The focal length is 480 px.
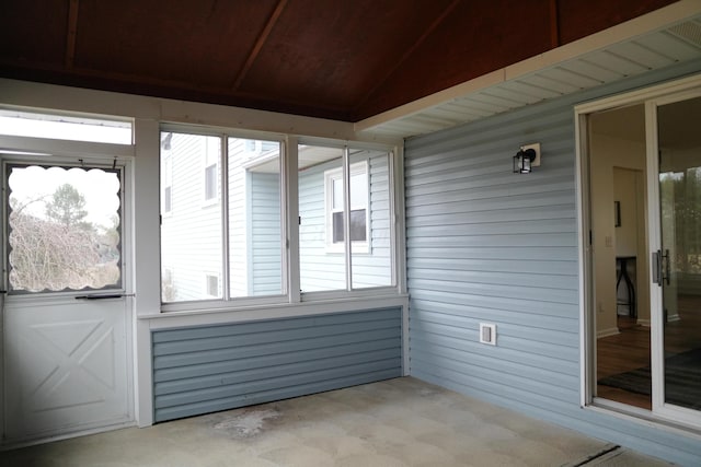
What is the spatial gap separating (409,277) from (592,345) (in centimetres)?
196

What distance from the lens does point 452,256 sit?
4.49 metres

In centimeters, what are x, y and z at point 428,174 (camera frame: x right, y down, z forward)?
(77, -58, 474)

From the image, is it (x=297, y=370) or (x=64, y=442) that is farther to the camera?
(x=297, y=370)

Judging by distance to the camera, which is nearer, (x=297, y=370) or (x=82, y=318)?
(x=82, y=318)

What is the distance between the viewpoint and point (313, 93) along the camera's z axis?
4406mm

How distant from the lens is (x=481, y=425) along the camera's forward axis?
141 inches

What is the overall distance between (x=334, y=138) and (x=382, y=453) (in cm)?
283

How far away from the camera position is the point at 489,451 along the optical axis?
10.4 ft

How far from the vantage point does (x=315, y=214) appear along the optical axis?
478 cm

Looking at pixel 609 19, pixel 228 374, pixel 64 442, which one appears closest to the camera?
pixel 609 19

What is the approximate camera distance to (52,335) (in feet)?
11.5

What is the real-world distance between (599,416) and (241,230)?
311 cm

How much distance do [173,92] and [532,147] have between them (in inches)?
113

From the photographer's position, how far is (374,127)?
4500 mm

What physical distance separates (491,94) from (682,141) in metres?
1.24

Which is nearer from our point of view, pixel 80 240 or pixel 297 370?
pixel 80 240

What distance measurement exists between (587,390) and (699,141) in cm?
179

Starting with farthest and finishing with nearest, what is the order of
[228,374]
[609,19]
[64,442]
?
[228,374] > [64,442] > [609,19]

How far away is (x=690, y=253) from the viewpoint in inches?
117

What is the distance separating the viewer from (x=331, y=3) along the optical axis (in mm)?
3488

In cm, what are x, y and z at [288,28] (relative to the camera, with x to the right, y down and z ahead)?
(-47, -155, 363)

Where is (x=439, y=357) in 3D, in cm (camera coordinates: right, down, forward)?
(86, 119, 463)
